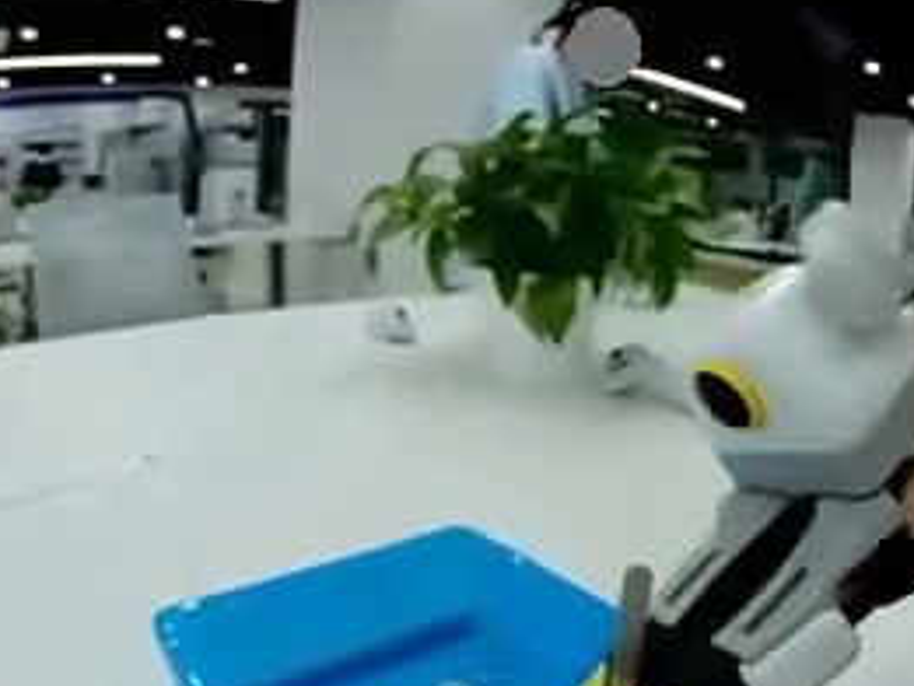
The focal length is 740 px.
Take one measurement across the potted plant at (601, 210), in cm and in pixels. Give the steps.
Real size: about 32.7 cm
Edges: (428, 266), (702, 178)
Size in pixels = sqrt((702 - 428)^2 + (266 - 178)^2) = 288 px
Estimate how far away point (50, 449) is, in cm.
57.8
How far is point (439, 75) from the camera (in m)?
2.894
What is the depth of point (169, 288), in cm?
175.6
